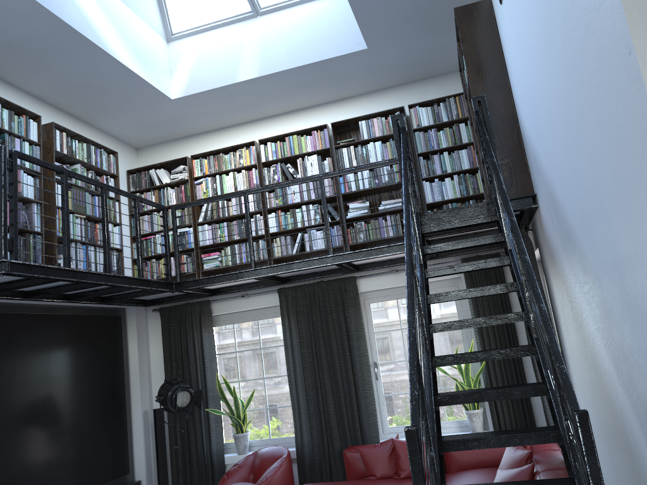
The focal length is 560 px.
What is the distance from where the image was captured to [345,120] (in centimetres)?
641

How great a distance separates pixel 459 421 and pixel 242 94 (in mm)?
4265

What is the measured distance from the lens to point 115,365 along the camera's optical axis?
20.9 feet

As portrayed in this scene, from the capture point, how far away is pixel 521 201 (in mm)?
4008

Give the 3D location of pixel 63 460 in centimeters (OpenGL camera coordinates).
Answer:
(-249, -230, -537)

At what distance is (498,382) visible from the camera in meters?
5.63

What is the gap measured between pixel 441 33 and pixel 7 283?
455 cm

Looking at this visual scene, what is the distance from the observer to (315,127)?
6514mm

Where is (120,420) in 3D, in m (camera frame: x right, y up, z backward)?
(-2.27, -2.25, -6.29)

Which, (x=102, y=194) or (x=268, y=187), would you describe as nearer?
(x=102, y=194)

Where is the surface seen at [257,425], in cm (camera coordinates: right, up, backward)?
(-77, -239, -649)

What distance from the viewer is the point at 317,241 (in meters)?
6.27

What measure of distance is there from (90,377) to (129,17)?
375 cm

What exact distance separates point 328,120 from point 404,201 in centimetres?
355

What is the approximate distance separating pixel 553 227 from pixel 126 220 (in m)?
5.16

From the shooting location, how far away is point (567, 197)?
9.49 ft

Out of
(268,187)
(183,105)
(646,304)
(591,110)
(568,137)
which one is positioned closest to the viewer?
(646,304)

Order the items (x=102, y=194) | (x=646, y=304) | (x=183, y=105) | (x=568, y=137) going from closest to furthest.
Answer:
(x=646, y=304)
(x=568, y=137)
(x=102, y=194)
(x=183, y=105)

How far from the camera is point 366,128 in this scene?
6.35 meters

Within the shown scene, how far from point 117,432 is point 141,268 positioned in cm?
213

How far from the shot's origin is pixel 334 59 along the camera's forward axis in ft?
19.0

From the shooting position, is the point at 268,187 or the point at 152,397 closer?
the point at 268,187

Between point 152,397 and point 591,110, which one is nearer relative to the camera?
point 591,110
